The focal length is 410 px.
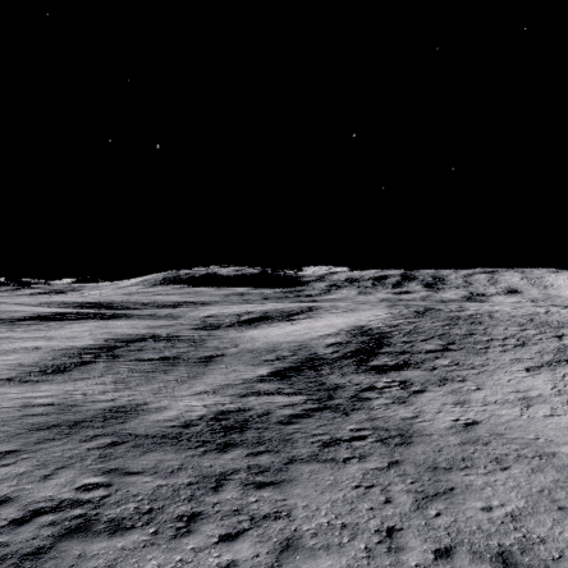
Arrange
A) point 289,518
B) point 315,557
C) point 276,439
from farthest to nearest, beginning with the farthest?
point 276,439 > point 289,518 > point 315,557

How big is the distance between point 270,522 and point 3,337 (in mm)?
30992

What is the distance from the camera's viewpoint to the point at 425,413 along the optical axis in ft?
55.8

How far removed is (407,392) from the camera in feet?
66.2

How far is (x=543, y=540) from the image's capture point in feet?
27.6

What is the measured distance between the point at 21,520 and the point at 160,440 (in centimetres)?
476

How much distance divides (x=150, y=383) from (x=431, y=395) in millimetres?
13662

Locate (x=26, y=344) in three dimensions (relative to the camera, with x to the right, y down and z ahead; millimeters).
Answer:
(-17534, 4226, 28285)

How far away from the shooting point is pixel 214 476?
1053cm

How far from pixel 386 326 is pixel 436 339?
6.39 m

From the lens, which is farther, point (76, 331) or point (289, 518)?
point (76, 331)

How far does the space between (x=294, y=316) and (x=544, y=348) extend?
2705 cm

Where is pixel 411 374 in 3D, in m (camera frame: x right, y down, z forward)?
(7.35, 5.25, 23.39)

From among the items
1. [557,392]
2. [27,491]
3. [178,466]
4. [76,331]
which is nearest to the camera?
[27,491]

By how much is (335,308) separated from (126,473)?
45.8 m

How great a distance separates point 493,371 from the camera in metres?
23.9

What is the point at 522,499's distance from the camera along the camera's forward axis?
10.0m

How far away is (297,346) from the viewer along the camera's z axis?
30627mm

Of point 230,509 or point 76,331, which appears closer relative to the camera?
point 230,509

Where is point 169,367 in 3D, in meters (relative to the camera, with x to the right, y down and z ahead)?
(-6.52, 4.87, 23.61)

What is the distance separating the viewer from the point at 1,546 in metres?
7.39

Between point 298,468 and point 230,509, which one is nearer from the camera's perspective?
point 230,509

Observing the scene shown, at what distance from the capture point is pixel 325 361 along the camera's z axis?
26233mm
